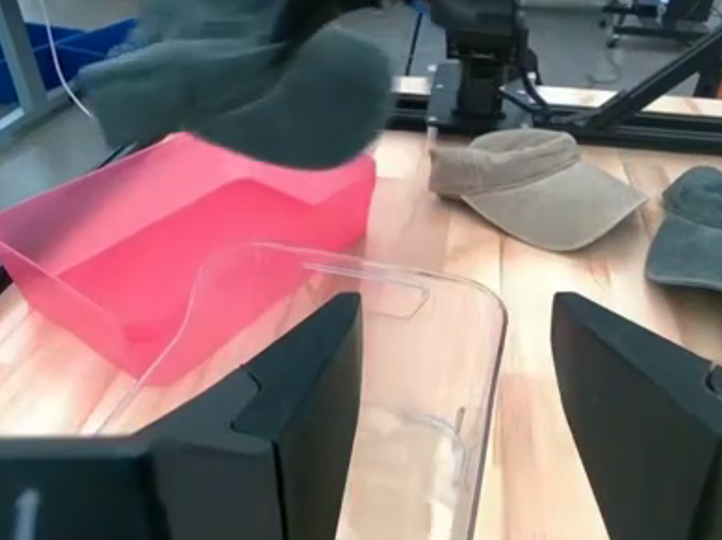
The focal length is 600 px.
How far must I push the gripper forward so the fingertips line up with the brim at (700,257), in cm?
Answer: 34.4 cm
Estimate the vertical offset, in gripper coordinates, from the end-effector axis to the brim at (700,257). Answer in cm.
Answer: 13.6 cm down
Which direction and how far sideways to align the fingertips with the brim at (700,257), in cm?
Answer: 22.4 cm right
